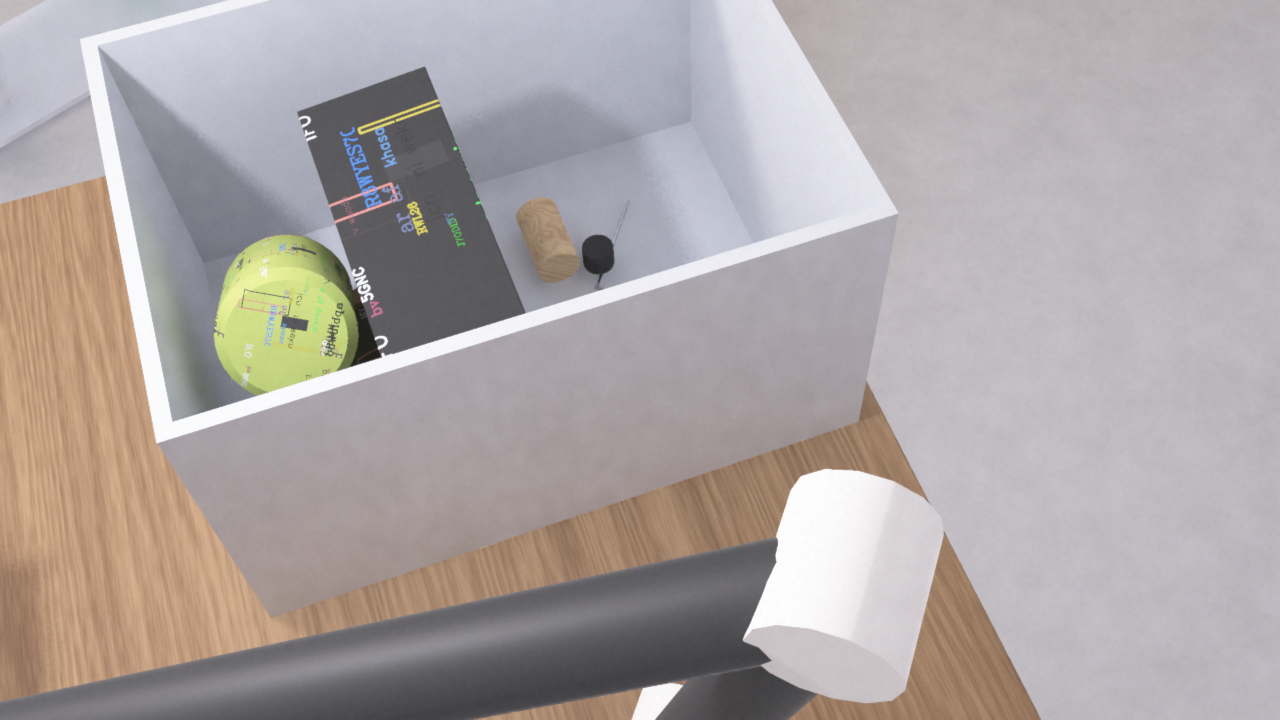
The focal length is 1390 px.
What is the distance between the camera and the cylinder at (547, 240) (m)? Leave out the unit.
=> 0.982
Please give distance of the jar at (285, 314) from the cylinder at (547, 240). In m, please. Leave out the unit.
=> 0.260
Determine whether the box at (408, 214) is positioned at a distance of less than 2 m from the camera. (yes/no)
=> Yes
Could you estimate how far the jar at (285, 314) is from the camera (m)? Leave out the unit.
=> 0.765
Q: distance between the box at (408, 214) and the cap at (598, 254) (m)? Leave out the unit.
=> 0.217
